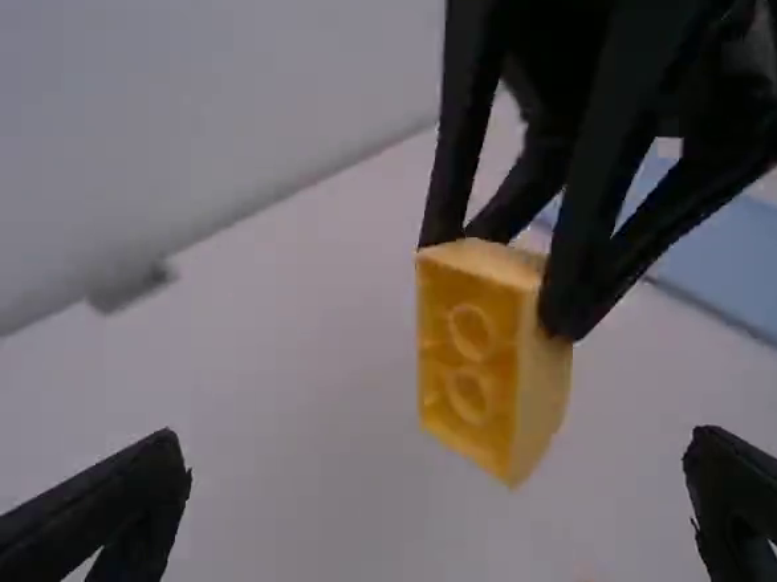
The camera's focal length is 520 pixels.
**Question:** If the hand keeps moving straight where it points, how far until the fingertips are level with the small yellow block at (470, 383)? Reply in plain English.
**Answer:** Measured along the approach axis, the fingertips are short of the small yellow block at (470, 383) by 0.020m.

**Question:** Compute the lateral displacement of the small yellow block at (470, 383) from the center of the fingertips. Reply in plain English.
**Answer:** Centering the tool tip on the small yellow block at (470, 383) calls for a sideways translation of 0.007m to the right.

